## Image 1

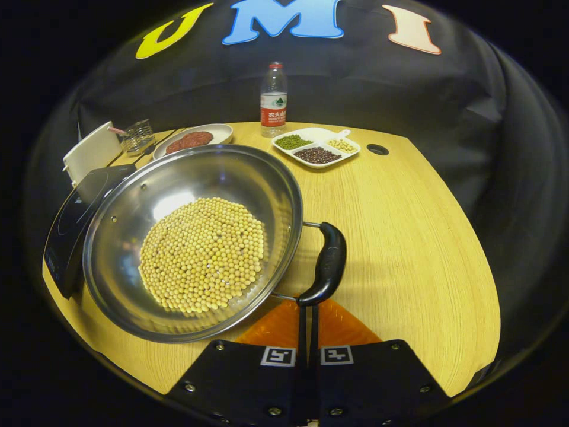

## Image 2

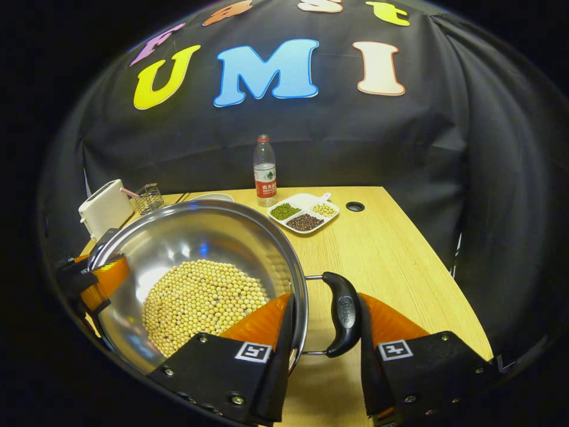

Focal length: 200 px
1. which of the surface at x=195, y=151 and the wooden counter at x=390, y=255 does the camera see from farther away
The surface at x=195, y=151.
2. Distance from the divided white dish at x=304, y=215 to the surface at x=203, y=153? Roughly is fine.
46 cm.
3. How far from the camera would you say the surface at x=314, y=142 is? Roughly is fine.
57 cm.
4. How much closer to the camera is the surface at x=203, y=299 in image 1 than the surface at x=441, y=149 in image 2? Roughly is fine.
29 cm.
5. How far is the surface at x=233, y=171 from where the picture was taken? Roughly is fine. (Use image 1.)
25 cm.
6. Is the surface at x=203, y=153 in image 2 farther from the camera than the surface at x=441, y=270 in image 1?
Yep.
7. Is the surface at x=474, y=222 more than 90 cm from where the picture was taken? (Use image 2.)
Nope.
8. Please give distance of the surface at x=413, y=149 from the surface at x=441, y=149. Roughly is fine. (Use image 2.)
11 cm.
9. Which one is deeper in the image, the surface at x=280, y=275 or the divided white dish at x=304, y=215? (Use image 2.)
The divided white dish at x=304, y=215.
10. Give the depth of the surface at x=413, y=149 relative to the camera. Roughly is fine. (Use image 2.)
50 cm.
